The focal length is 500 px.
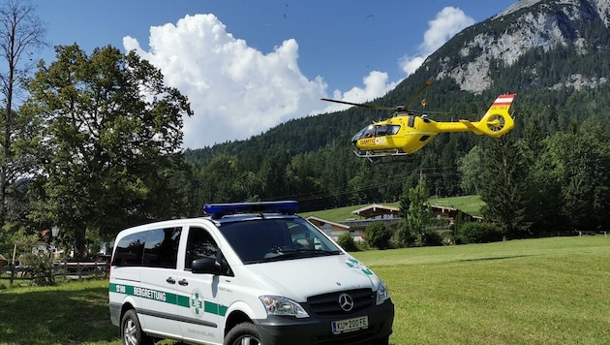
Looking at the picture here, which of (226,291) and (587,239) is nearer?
(226,291)

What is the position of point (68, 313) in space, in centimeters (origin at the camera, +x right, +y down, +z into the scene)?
(-622, 370, 1302)

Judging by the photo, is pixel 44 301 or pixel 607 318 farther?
pixel 44 301

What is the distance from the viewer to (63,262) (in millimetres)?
29891

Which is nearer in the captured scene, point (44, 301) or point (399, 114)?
point (44, 301)

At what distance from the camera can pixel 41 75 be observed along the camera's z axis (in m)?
34.8

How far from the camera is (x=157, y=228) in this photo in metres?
8.22

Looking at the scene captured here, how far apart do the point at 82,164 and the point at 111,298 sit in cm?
2829

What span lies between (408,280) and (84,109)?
89.3 ft

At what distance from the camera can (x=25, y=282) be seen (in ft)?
82.3

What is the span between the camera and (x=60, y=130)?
1292 inches

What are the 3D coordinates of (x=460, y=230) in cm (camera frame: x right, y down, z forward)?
(2166, 803, 6900)

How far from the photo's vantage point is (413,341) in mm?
8578

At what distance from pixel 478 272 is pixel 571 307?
7.15m

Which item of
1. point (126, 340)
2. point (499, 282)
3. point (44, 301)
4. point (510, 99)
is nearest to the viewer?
point (126, 340)

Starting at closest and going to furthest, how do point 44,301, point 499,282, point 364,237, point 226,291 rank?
point 226,291, point 44,301, point 499,282, point 364,237

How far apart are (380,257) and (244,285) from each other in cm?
4196

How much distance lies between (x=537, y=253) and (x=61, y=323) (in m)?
32.3

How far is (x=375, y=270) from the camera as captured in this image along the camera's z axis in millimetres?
27141

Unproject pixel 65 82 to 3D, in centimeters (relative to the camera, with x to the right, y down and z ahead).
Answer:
(-1712, -640, 3538)

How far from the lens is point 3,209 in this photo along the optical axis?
16.5 metres

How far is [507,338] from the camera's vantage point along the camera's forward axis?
8.94 meters

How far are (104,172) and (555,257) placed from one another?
2882 cm
